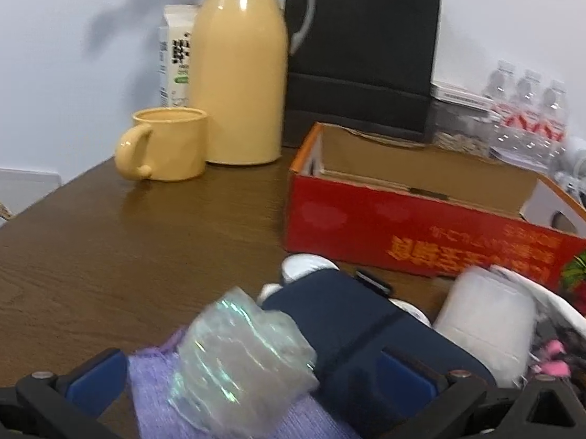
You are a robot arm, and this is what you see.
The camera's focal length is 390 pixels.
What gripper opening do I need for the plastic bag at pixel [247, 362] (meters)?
Around 0.068m across.

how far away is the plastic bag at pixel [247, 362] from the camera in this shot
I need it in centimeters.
It's roughly 15.3cm from the lens.

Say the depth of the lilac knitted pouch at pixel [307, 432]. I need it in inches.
I'd estimate 6.9in.

